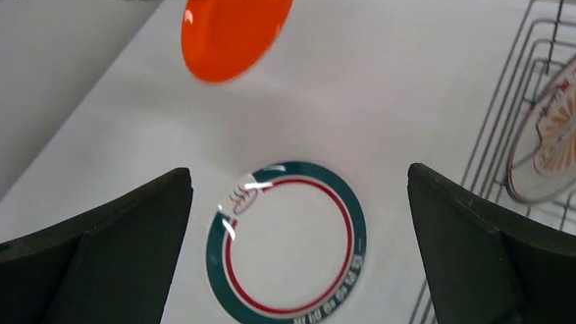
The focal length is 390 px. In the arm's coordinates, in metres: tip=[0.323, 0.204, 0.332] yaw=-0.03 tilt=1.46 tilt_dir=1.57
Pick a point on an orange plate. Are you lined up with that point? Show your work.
Orange plate: at (234, 22)
Where the gripper would land, going straight down: (389, 300)
Offset right in the picture ≈ -0.099 m
Offset up in the picture ≈ 0.216 m
Picture right, in the arm's axes = (cos(yaw), sin(yaw)) = (cos(-0.03), sin(-0.03)) = (1.000, -0.030)
Picture up, in the arm's axes = (-sin(yaw), cos(yaw)) = (0.030, 1.000)
Move = offset right × picture right + offset up × picture up = -0.099 × (1.000, -0.030) + 0.216 × (0.030, 1.000) = (-0.093, 0.219) m
Target = tip + move = (0.323, 0.204) + (-0.093, 0.219) = (0.230, 0.423) m
Length of the move = √((-0.093)² + 0.219²) = 0.238 m
Lined up (within 0.02 m)? 0.238 ≥ 0.02, so no
